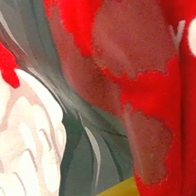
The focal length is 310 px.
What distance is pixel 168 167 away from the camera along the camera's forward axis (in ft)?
0.208

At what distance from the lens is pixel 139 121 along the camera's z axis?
0.062m

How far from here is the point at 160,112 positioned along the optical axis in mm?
60

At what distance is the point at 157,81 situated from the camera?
0.195 feet

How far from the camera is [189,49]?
61mm

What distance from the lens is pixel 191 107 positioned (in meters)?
0.063

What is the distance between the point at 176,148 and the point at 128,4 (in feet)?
0.102

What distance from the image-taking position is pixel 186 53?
0.062 meters

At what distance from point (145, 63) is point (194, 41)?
0.012m

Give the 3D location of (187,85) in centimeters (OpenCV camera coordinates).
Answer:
(1.9, -0.3, 6.3)

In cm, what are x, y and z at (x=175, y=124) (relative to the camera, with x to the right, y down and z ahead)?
(1.6, 0.5, 6.2)

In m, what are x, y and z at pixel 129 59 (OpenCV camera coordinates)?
(0.006, -0.007, 0.060)

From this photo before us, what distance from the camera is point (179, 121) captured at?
0.063 metres

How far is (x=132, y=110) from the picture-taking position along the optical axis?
62 millimetres
